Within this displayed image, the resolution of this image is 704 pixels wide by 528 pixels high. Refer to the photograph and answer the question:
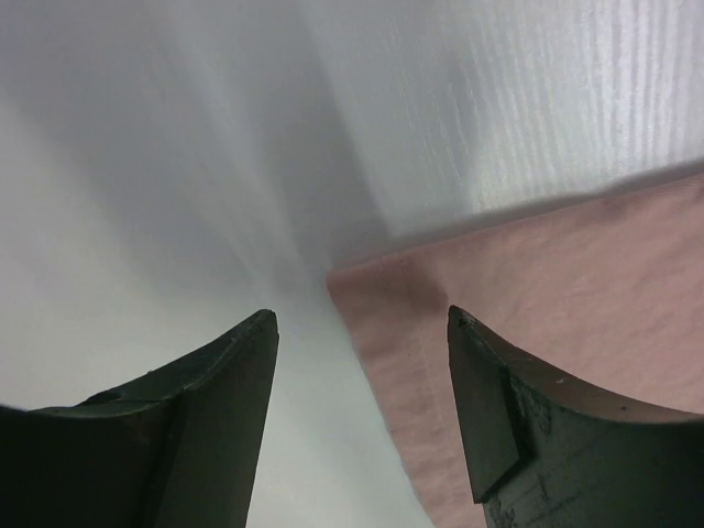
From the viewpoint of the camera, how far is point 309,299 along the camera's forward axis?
157 millimetres

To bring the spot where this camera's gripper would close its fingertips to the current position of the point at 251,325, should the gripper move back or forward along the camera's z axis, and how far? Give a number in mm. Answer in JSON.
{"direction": "back", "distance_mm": 24}

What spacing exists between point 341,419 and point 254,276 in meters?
0.084

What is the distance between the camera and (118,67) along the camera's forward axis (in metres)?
0.115

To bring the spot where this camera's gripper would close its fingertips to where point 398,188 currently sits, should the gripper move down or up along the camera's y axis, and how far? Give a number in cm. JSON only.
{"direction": "up", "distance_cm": 4.3}

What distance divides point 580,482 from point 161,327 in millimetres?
150

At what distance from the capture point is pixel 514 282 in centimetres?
15.1

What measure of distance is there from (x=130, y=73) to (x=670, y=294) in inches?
7.45

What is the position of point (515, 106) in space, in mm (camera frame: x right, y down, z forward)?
(44, -44, 118)

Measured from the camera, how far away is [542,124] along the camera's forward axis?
0.397ft

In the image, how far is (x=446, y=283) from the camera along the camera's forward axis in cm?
15.2

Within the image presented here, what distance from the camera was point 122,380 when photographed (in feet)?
0.594

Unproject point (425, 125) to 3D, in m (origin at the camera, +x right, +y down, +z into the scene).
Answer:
(0.019, -0.039, 0.122)

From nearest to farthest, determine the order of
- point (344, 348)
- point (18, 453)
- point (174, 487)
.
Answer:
point (18, 453) → point (174, 487) → point (344, 348)

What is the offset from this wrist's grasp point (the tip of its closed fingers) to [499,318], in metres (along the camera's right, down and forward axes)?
(0.052, 0.001, 0.011)

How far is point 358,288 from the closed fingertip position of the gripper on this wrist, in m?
0.011

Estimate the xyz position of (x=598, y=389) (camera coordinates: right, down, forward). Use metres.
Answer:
(0.046, 0.024, 0.081)

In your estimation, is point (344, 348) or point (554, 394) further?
point (344, 348)

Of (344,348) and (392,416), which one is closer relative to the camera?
(344,348)

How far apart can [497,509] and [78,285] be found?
153 mm

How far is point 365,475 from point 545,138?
7.14 inches

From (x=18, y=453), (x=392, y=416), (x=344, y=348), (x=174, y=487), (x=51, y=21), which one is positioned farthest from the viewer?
(x=392, y=416)

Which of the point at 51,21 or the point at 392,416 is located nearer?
the point at 51,21

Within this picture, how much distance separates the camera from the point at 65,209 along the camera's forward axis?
13.8cm

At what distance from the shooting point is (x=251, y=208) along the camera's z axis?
0.137 meters

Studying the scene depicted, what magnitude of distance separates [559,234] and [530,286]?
2.2cm

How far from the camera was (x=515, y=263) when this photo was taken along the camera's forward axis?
147 millimetres
